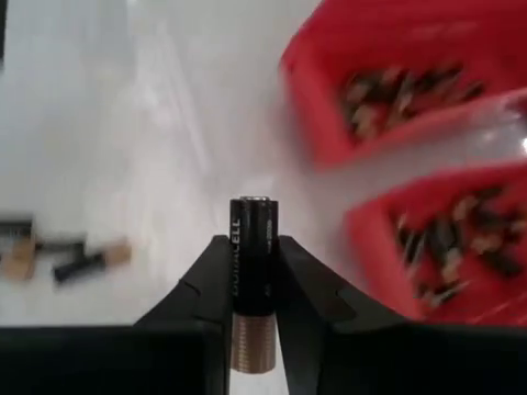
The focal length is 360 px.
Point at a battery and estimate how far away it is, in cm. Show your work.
Location: (253, 210)
Opposite edges: (253, 197), (256, 373)
Apparent span = √((256 - 253)² + (373 - 197)²) = 176 px
Real span ≈ 4.7 cm
Depth = focal length · real span / apparent span = 360 · 4.7 / 176 = 9.6 cm
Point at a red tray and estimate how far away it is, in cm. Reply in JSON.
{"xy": [506, 36], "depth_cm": 37.3}
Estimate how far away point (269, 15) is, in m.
0.325
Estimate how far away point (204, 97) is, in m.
0.284
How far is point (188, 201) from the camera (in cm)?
25.5
